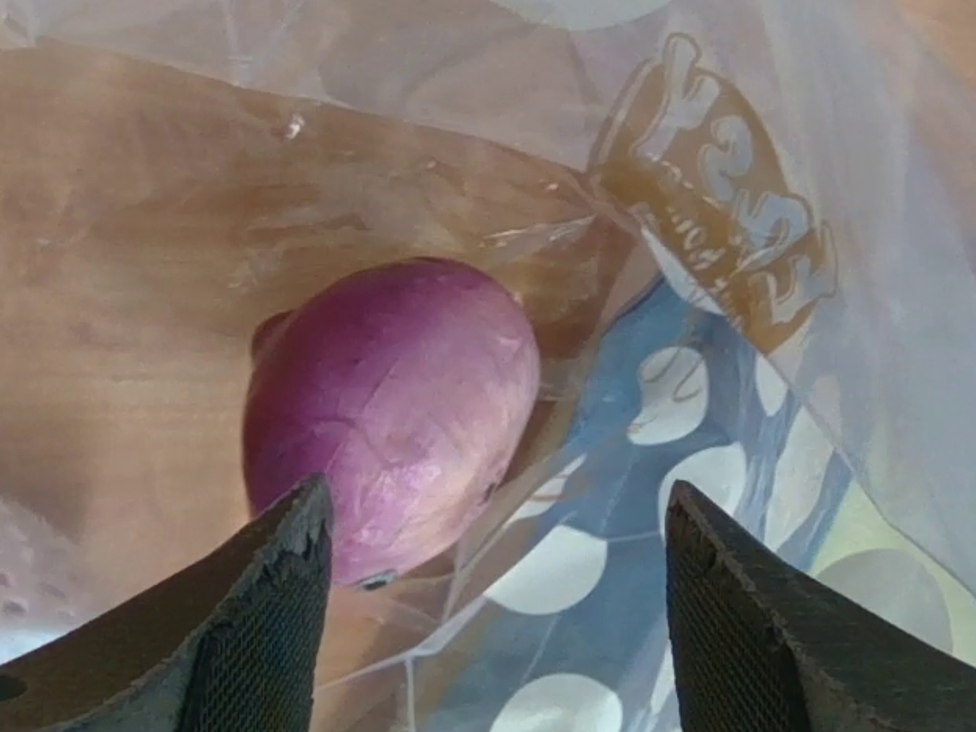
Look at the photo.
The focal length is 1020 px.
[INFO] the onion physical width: 71 millimetres
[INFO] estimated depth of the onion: 207 millimetres
